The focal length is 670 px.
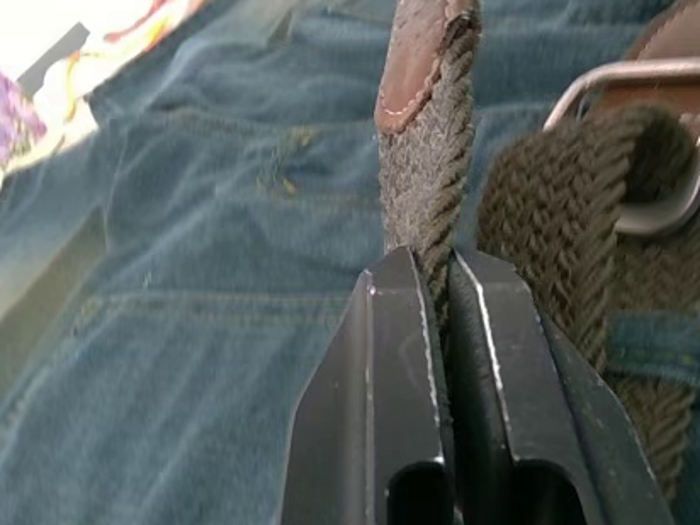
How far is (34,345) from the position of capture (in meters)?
0.28

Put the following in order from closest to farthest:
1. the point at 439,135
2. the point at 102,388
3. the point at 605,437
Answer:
the point at 605,437 → the point at 439,135 → the point at 102,388

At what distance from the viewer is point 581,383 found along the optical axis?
0.223 ft

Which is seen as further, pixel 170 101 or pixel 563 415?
pixel 170 101

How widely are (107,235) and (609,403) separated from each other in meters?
0.28

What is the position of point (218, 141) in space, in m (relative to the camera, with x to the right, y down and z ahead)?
(-0.060, -0.055, 0.301)

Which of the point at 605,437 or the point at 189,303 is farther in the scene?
the point at 189,303

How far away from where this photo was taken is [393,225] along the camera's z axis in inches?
4.31

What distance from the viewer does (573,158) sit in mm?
114

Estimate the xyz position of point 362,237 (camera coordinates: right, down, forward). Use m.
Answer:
(0.004, -0.008, 0.200)

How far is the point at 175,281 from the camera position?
0.25 metres

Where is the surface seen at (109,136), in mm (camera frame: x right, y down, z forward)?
(-135, -71, 373)

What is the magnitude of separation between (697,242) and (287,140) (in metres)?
0.17

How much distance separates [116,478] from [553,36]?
18.6 centimetres

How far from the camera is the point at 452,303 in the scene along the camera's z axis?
86mm

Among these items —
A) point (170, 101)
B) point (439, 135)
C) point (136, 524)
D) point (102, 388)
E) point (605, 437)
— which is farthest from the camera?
point (170, 101)

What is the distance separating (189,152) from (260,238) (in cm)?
10.0

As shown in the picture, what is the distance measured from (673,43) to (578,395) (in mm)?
127

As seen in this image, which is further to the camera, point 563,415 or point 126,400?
point 126,400

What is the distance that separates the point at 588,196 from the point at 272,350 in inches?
4.41

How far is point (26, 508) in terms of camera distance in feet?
0.69

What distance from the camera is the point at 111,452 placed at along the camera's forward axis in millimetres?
205

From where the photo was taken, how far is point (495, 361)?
0.07 meters
